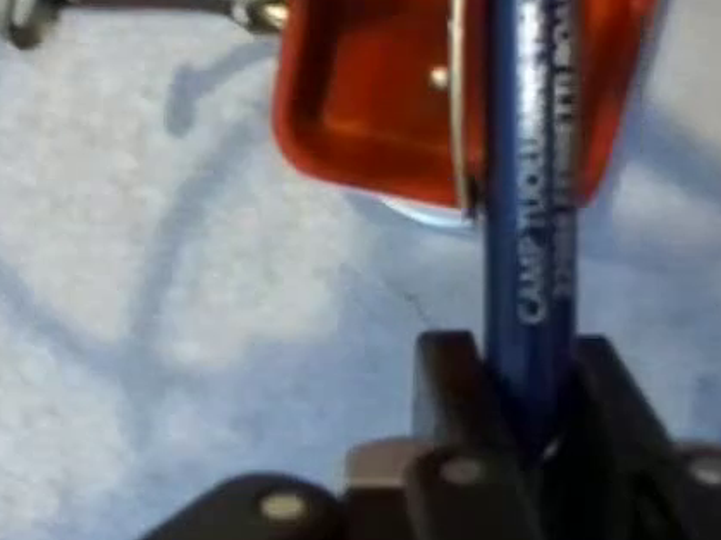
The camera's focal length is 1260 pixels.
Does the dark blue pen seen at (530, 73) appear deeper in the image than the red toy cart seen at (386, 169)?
no
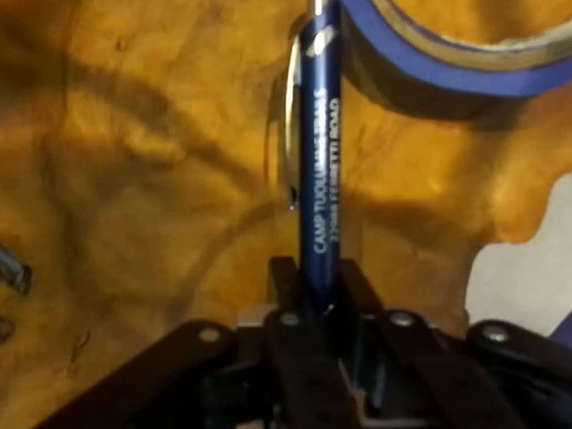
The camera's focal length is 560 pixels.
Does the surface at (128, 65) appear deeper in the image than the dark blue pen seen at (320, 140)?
yes
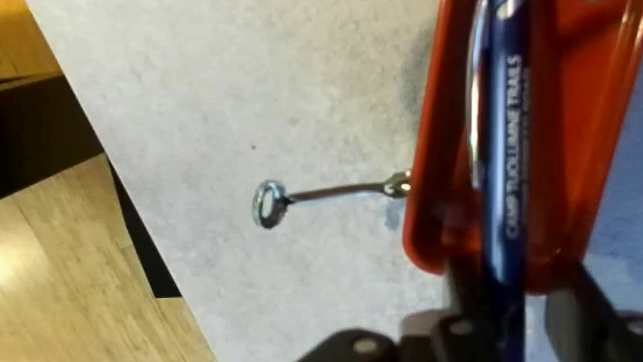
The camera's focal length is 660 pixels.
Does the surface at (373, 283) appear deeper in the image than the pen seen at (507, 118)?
yes
